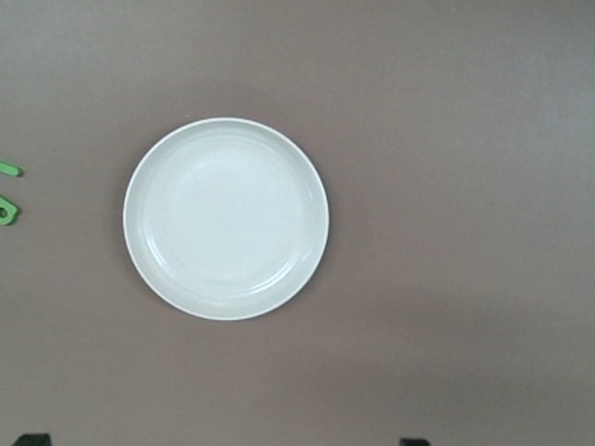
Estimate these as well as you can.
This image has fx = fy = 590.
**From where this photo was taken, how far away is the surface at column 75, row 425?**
About 612 millimetres.

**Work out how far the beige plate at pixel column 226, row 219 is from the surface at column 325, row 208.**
About 99 millimetres.

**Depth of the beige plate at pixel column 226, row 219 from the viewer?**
About 586 millimetres.

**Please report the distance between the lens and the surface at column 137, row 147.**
Depth: 573 millimetres.

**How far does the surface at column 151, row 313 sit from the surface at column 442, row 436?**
Around 344 millimetres, point to point.

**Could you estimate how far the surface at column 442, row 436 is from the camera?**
Close to 645 millimetres.

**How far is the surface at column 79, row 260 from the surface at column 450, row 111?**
Close to 401 millimetres.

